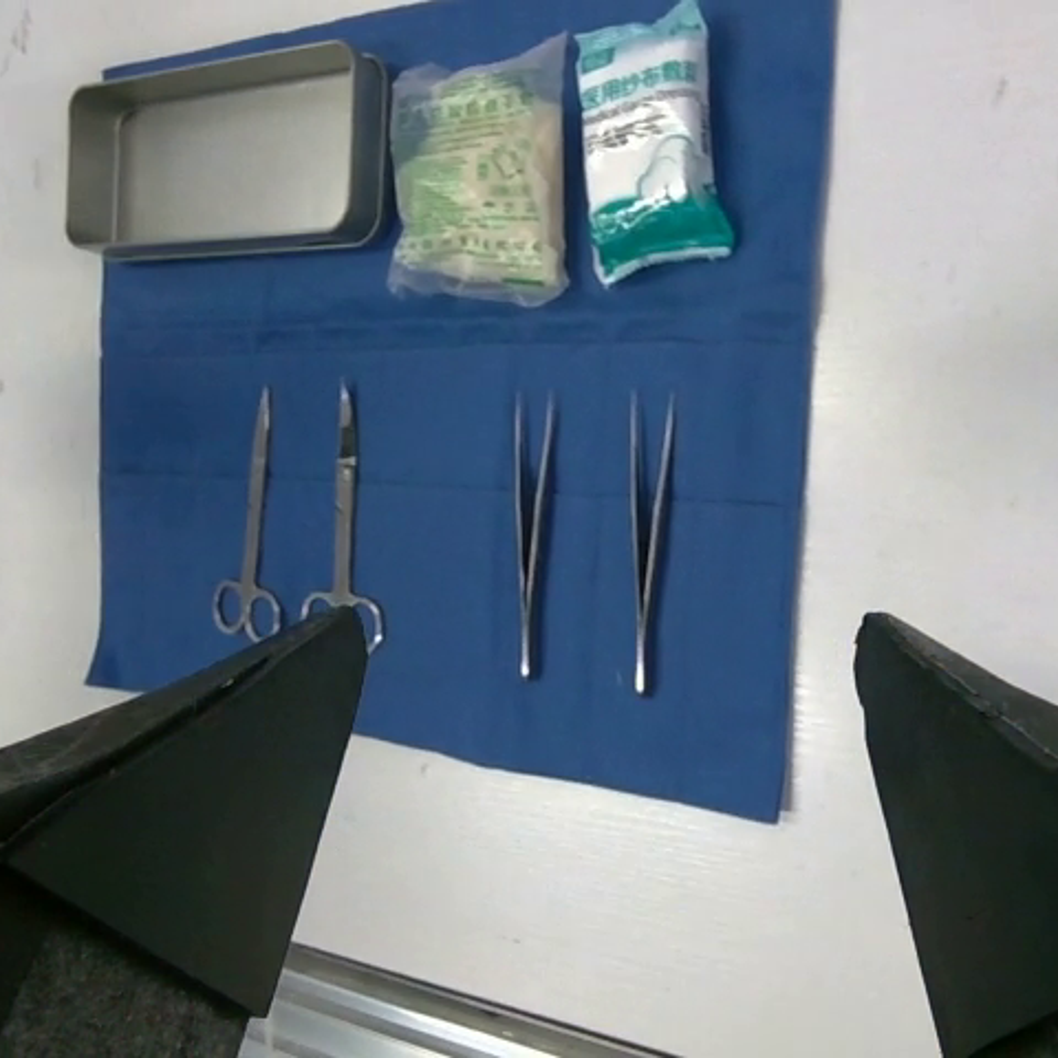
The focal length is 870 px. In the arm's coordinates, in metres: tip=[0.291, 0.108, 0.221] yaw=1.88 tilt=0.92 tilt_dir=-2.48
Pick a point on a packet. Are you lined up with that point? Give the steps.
Packet: at (644, 76)
Where the gripper would land, going straight down: (849, 558)
Error right in the picture ≈ -0.075 m
Error up in the picture ≈ 0.192 m
Picture right, in the arm's axes = (cos(yaw), sin(yaw)) = (cos(1.88), sin(1.88)) = (-0.304, 0.953)
Picture up, in the arm's axes = (-sin(yaw), cos(yaw)) = (-0.953, -0.304)
Move = error right * picture right + error up * picture up = -0.075 * (-0.304, 0.953) + 0.192 * (-0.953, -0.304) = (-0.160, -0.130) m
Target = tip + move = (0.291, 0.108) + (-0.160, -0.130) = (0.131, -0.022) m
Length of the move = sqrt((-0.160)^2 + (-0.130)^2) = 0.206 m
Lined up (within 0.02 m)? 0.206 >= 0.02, so no
